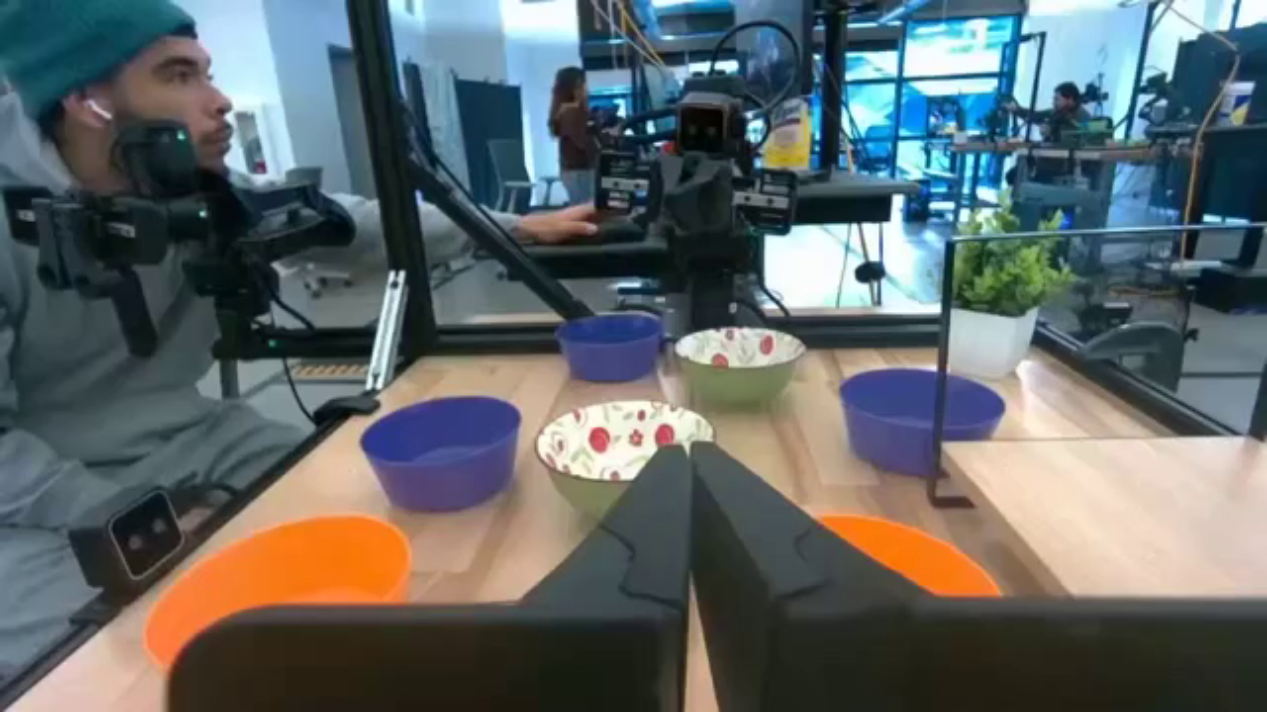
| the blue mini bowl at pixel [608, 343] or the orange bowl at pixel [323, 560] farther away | the blue mini bowl |
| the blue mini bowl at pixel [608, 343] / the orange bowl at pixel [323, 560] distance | 42.2 centimetres |
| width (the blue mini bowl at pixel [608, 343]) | 10.4 centimetres |
